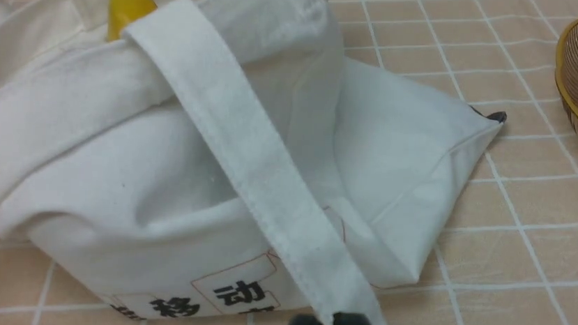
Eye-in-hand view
Q: Between the spot at (357,183) and the bag at (146,175), which is nearer the lens?
A: bag at (146,175)
Q: Between the spot at (405,266) and the spot at (488,194), which is nearer the lens?
A: spot at (405,266)
Q: Between the spot at (146,224) and the spot at (537,227), which is nearer the lens?
A: spot at (146,224)
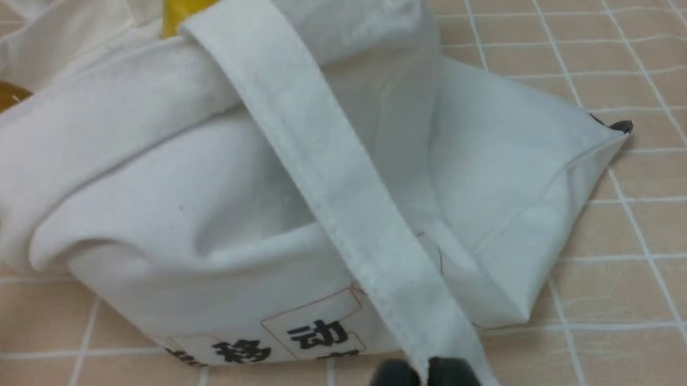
Q: Between the spot at (270,279) and the spot at (554,314), which is nearer the lens?
A: spot at (270,279)
Q: Between the spot at (664,305) and the spot at (505,170), which is nearer the lens?
A: spot at (664,305)
Q: Between the spot at (51,349) and the spot at (123,296), which is nearer the lens?
A: spot at (123,296)
